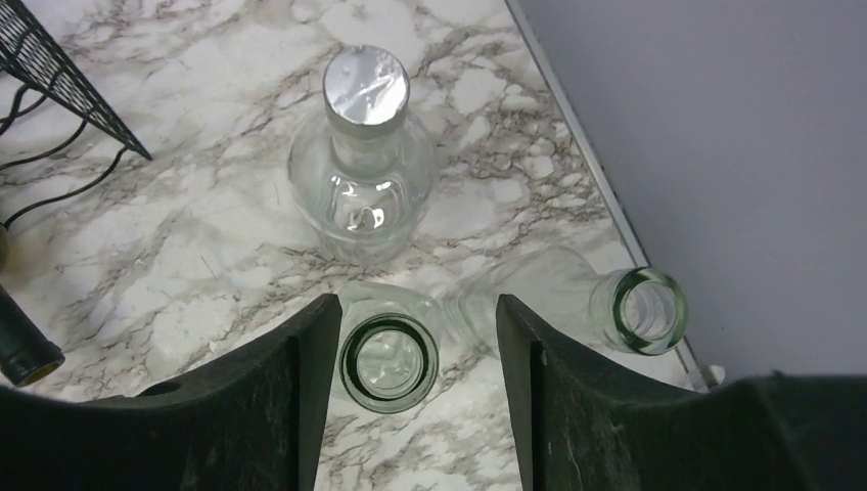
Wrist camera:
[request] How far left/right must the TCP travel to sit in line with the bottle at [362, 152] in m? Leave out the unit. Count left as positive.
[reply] 0.026
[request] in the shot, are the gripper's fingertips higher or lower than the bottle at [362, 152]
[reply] Lower
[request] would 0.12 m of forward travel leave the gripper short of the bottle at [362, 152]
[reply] No
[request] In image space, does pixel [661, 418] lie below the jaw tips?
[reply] Yes
